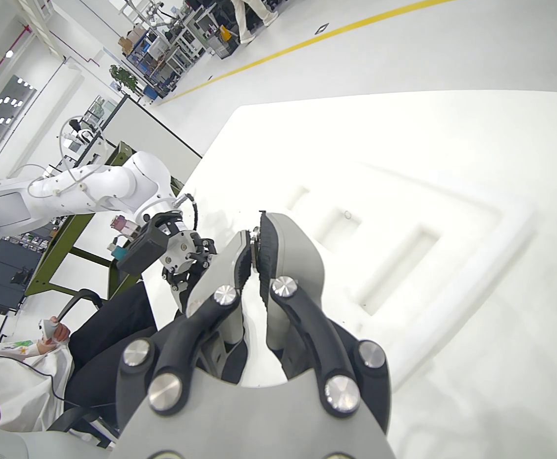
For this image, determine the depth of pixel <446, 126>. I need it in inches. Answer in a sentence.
The distance from the camera to pixel <446, 126> is 11.1 in.
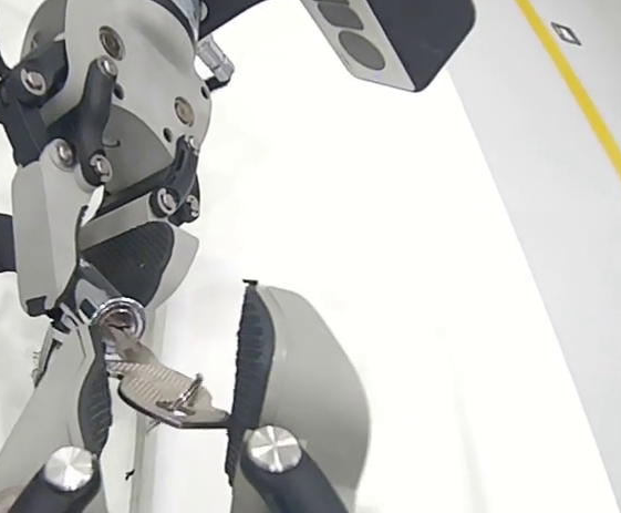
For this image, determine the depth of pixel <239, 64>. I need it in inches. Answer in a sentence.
The distance from the camera to pixel <239, 64> is 18.9 in.
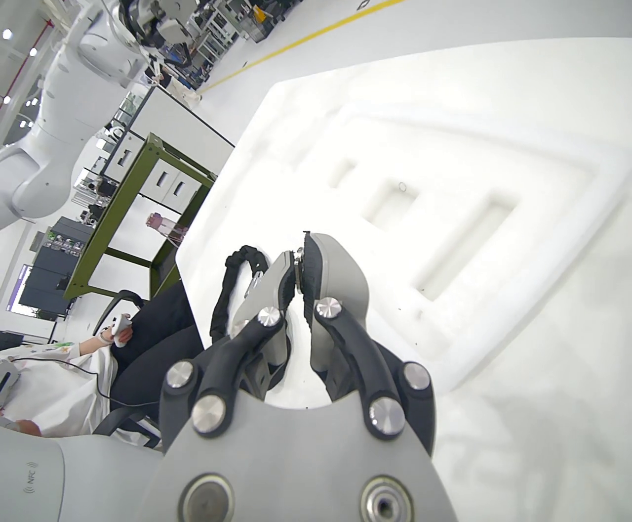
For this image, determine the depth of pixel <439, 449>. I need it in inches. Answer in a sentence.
The distance from the camera to pixel <439, 449> is 6.8 in.
